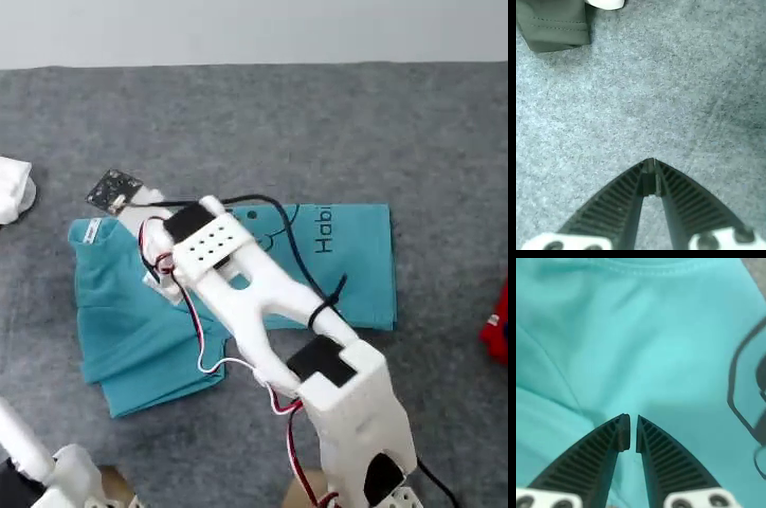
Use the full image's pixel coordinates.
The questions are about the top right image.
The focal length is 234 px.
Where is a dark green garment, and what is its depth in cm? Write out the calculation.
Location: (552, 24)
Edges: (516, 26), (588, 26)
Size in the image = 588 − 516 = 72 px
Real size ≈ 5.6 cm
Depth = focal length × real size ÷ size in the image = 234 × 5.6 ÷ 72 = 18.2 cm
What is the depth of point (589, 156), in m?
0.221
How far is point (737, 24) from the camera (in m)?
0.198
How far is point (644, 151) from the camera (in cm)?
21.6
